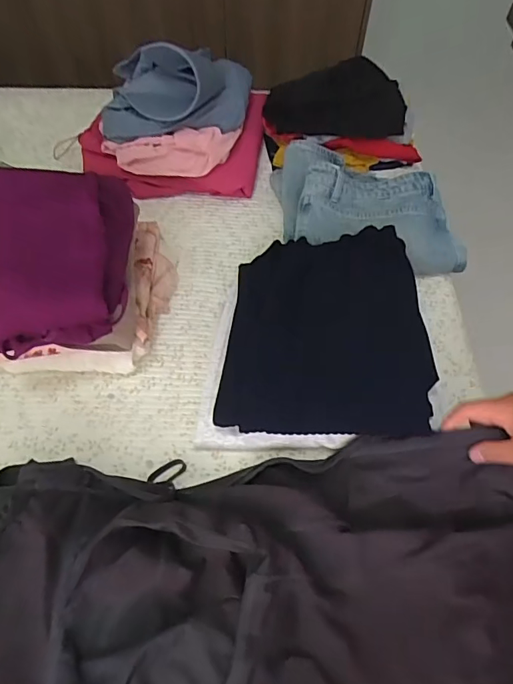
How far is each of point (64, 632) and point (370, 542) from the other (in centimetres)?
32.0

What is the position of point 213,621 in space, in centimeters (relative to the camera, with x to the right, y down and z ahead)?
(-4.2, 27.4, 45.7)

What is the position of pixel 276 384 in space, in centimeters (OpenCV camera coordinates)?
(2.4, 5.2, 57.4)

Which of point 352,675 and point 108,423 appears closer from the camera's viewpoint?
point 352,675

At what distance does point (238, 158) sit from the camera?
83.6cm

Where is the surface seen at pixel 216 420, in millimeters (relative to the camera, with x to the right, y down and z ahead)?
(-48, 95, 563)

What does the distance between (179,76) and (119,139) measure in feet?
0.533

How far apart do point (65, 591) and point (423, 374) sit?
1.463 feet

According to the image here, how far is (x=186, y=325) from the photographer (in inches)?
28.02

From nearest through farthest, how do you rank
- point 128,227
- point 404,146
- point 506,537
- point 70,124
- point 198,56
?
point 506,537 → point 128,227 → point 198,56 → point 404,146 → point 70,124

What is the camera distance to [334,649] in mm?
491

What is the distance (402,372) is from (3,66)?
61.23 inches

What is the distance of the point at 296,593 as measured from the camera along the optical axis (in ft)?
1.642

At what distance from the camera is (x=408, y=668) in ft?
1.589

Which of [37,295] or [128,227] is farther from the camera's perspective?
[128,227]

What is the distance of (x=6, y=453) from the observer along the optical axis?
61.1 centimetres

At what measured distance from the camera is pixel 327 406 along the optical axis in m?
0.577

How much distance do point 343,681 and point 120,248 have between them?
1.773ft

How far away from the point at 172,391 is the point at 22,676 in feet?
1.136

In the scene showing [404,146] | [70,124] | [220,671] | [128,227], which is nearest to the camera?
[220,671]

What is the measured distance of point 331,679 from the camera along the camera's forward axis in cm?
47.8

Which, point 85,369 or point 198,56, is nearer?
point 85,369

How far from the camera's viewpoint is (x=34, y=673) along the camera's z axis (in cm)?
40.0
